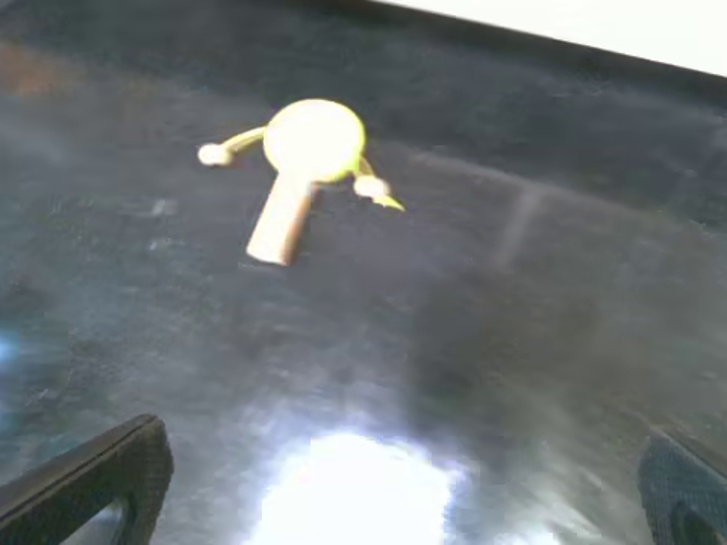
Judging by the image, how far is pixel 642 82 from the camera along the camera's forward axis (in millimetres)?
280

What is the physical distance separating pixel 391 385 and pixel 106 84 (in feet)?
0.897

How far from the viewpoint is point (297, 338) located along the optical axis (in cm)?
28.2

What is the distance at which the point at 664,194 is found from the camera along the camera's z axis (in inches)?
10.41

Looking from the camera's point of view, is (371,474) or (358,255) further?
(358,255)

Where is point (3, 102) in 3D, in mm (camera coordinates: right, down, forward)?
(-241, -115, 354)

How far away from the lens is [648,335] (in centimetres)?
25.0

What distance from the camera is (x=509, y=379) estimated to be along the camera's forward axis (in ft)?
0.843

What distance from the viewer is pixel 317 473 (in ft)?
0.864

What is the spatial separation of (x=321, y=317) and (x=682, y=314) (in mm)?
195

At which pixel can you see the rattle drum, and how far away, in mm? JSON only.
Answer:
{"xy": [308, 159], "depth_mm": 278}

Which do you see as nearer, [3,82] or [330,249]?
[330,249]

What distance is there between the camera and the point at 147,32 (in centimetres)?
34.8

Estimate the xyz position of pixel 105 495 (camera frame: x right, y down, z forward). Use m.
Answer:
(-0.039, 0.034, 0.079)

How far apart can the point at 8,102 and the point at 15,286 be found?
5.15 inches

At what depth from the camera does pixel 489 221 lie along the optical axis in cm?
27.8

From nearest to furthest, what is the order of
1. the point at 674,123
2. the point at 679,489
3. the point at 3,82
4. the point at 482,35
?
the point at 679,489, the point at 674,123, the point at 482,35, the point at 3,82

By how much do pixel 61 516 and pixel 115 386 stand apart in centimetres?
24.8
